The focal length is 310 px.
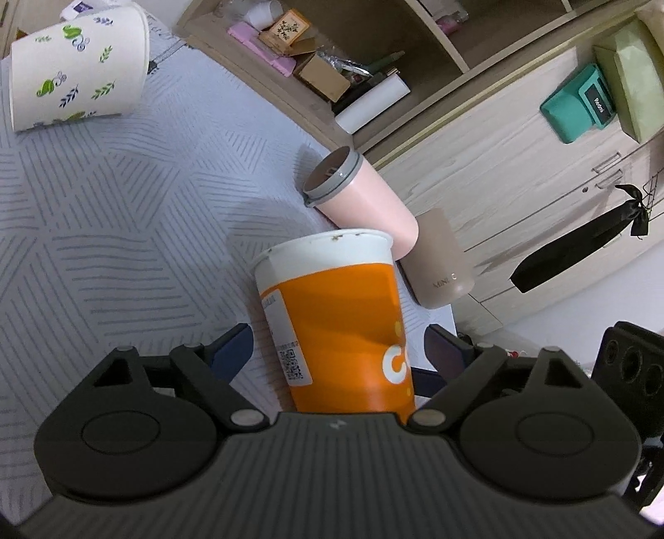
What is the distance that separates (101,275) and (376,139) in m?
0.622

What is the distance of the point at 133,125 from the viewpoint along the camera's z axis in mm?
159

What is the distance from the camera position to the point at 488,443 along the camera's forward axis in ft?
0.155

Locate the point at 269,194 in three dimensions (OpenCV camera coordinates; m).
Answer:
(-0.052, -0.049, 0.240)

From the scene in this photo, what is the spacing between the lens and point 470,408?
0.063 metres

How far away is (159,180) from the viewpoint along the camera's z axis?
0.534 ft

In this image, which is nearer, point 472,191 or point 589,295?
point 472,191

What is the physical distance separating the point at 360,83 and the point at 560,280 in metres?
1.045

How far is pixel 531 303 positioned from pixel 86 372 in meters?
1.432

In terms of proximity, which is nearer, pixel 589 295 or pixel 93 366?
pixel 93 366

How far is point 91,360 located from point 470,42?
0.804 m

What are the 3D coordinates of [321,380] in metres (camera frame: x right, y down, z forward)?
(-0.006, 0.057, 0.133)

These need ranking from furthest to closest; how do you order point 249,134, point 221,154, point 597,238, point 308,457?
point 597,238
point 249,134
point 221,154
point 308,457

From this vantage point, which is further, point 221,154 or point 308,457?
point 221,154

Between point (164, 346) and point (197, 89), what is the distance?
0.215 meters

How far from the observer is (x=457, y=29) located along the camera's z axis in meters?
0.594

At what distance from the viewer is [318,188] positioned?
0.828ft

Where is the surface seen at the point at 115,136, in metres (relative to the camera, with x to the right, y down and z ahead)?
(-0.135, -0.074, 0.145)

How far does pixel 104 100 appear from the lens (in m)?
0.118

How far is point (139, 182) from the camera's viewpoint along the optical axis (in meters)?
0.150

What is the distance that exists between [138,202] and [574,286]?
147.2 centimetres

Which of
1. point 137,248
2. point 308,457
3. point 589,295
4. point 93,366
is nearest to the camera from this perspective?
point 308,457

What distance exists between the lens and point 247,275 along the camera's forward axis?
188 mm
